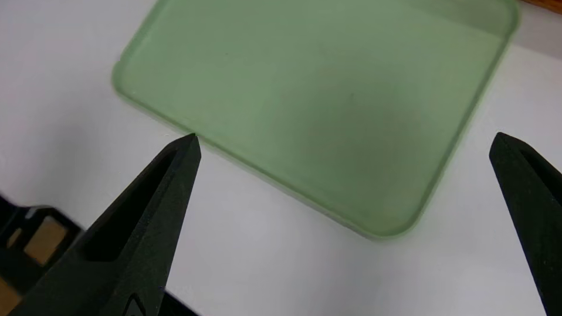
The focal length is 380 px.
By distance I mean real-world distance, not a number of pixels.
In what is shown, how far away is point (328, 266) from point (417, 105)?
17.3cm

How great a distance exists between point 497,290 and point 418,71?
21.0 cm

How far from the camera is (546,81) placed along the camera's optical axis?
1.075ft

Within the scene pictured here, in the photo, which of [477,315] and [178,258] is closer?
[477,315]

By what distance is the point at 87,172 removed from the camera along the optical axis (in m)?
0.451

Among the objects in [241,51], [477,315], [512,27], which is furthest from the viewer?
[241,51]

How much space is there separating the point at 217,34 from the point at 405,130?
241 mm

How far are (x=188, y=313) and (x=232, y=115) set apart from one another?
203mm

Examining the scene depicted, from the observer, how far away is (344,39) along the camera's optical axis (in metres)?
0.397

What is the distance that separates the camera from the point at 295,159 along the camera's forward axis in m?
0.378

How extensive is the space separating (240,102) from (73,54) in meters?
0.252

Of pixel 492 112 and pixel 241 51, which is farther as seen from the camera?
pixel 241 51

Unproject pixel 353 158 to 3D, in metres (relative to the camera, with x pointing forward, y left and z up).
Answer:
(0.361, -0.070, -0.001)

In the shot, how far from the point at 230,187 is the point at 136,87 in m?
0.177

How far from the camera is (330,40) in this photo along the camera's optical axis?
1.319 feet

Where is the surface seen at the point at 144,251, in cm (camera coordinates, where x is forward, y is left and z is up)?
(8.1, 2.8, -1.9)

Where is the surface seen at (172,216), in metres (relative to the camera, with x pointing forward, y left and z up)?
(0.099, 0.027, -0.015)

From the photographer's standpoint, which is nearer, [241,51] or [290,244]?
[290,244]

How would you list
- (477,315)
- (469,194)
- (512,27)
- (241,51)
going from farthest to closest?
(241,51) > (512,27) > (469,194) > (477,315)

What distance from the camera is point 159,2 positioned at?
48.6 cm

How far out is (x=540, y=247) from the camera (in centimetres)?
8.6

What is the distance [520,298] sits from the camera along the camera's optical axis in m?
0.290

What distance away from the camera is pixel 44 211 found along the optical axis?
455 mm
